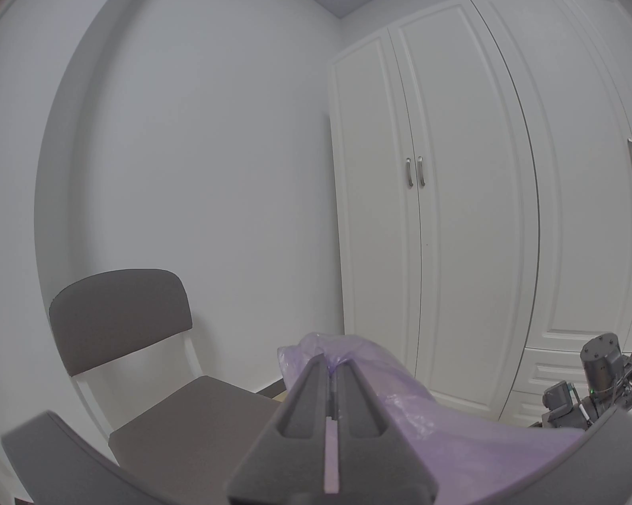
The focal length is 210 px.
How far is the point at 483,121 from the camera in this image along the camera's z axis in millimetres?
473

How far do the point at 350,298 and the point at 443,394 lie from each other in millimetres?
618

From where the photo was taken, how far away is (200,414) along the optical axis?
395mm

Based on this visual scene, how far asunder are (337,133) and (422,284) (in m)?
0.786

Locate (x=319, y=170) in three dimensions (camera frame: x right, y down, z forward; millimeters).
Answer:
(20, -492, 1185)

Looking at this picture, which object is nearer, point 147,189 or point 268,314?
point 147,189

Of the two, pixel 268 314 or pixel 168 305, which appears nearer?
pixel 168 305

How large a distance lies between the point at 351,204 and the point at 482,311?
0.679 metres

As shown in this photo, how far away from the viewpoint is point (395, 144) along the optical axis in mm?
715

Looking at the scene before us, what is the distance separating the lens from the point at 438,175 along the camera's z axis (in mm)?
623

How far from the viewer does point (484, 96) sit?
446mm

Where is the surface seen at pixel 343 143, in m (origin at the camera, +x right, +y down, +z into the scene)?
(0.124, -0.511, 0.892)

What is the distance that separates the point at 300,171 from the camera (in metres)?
1.081

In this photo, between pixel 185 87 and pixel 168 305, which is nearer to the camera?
pixel 168 305

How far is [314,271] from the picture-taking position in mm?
1173

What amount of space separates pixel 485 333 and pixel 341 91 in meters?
1.215

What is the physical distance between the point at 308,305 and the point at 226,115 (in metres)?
1.047

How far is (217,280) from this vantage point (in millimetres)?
799

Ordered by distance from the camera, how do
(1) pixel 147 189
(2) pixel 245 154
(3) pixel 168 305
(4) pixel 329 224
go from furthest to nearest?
(4) pixel 329 224, (2) pixel 245 154, (1) pixel 147 189, (3) pixel 168 305

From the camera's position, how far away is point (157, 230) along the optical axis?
63.6cm

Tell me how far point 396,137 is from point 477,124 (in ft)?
1.002

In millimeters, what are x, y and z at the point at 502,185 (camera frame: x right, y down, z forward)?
(573, -207, 474)

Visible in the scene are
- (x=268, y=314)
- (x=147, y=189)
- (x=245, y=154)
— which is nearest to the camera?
(x=147, y=189)
